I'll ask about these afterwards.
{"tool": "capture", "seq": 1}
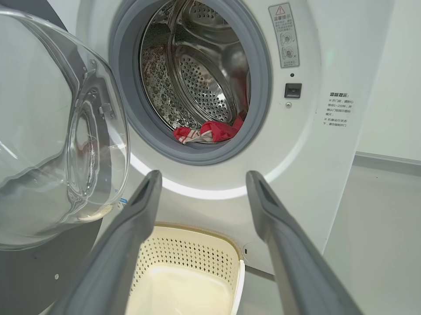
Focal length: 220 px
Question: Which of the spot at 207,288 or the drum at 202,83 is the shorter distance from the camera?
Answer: The spot at 207,288.

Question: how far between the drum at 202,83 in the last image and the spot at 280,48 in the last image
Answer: About 0.437 metres.

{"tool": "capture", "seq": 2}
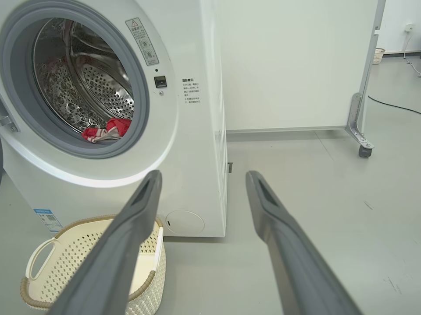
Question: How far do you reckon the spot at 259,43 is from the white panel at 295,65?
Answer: About 0.163 metres.

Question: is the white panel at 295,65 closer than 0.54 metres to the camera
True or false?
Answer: False.

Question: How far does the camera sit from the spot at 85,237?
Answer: About 0.522 metres.

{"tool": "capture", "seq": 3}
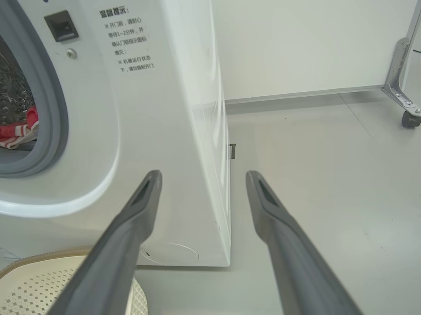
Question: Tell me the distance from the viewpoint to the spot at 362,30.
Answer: About 0.615 metres.

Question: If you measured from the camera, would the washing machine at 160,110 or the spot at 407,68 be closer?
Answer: The washing machine at 160,110.

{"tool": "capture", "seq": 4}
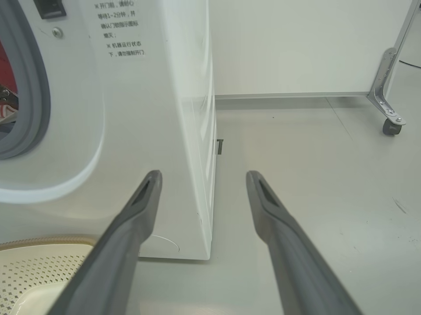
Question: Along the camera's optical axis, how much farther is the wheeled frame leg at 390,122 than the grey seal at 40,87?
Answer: About 0.475 metres.

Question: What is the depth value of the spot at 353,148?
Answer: About 0.648 metres.

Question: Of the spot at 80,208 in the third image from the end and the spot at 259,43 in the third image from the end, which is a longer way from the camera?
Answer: The spot at 259,43 in the third image from the end.

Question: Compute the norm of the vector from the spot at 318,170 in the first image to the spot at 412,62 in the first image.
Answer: About 0.606 metres.

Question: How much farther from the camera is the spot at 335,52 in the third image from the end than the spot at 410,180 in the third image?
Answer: 0.289 metres.

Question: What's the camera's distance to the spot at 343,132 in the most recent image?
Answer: About 0.709 metres.

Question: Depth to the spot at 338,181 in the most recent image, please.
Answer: About 0.563 metres.

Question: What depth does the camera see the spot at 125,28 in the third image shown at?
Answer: About 0.140 metres.

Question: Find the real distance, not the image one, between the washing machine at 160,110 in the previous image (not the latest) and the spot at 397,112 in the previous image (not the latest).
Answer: About 0.830 metres.

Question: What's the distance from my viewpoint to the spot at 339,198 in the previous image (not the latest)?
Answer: About 0.507 metres.

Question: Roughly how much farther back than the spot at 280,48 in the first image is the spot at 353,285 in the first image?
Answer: About 0.213 metres.

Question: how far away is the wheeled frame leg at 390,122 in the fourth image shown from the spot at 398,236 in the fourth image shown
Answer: About 0.372 metres.

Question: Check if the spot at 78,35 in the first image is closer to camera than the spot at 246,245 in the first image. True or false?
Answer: True.

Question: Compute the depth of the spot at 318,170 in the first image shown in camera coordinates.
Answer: About 0.321 metres.

